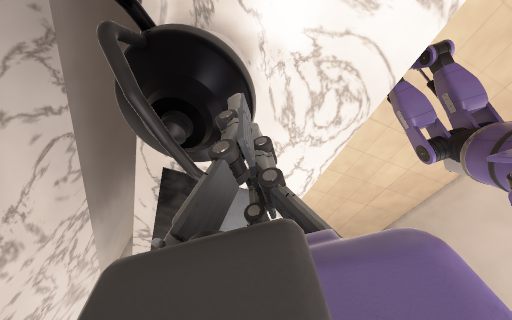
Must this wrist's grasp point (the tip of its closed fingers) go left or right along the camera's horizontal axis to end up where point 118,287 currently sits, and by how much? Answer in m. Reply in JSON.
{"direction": "left", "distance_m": 0.016}

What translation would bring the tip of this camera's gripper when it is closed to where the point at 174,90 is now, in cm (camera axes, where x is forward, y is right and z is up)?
(7.7, -9.9, 7.2)

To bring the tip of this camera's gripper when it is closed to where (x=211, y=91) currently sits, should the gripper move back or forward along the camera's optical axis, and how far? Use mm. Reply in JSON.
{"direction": "forward", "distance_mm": 94}

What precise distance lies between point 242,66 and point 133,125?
192mm

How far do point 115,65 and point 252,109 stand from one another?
0.568 feet

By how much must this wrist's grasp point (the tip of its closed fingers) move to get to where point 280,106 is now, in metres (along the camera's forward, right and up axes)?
(0.377, 0.073, 0.139)

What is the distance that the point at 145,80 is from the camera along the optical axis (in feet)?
0.78

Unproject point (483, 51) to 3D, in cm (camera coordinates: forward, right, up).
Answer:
(127.8, 157.2, 75.0)

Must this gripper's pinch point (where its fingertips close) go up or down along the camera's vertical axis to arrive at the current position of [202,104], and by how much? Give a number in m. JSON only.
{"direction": "up", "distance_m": 0.059}

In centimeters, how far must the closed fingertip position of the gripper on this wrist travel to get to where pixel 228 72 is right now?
14.6

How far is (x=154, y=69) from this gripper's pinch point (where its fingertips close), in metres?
0.18

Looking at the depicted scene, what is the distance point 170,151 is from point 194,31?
15.7cm

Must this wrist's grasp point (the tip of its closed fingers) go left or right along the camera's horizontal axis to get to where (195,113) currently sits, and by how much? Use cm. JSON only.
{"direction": "left", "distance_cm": 7.6}

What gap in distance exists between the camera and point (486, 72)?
4.472 feet

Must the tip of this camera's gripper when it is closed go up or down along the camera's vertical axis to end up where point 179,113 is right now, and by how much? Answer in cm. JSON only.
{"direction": "up", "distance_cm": 4.5}

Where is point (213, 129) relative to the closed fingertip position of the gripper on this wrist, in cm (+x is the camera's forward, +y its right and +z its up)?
(11.6, -5.9, 3.0)

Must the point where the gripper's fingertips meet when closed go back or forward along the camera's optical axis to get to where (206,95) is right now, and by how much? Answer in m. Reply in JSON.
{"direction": "forward", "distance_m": 0.091}

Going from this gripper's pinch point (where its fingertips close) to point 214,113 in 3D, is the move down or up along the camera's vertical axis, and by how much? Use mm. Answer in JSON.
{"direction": "up", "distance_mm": 50}

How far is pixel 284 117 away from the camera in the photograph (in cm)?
55.1

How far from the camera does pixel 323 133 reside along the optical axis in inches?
23.16
